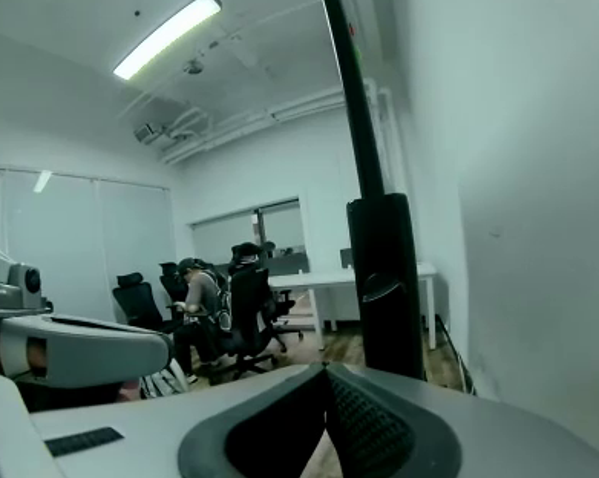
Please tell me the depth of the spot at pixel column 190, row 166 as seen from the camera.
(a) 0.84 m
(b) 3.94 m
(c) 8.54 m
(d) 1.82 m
(b) 3.94 m
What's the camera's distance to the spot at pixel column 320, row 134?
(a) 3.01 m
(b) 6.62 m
(a) 3.01 m
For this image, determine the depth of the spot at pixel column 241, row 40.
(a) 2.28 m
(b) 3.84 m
(a) 2.28 m
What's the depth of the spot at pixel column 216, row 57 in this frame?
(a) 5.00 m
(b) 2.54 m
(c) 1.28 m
(b) 2.54 m
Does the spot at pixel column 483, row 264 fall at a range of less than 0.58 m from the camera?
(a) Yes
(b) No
(b) No
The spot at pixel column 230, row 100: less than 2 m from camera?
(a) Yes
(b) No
(b) No
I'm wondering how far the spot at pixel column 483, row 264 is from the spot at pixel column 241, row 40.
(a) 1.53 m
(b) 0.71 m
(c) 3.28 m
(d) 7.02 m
(c) 3.28 m
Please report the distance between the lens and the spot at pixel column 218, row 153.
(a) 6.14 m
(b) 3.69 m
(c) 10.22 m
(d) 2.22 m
(b) 3.69 m
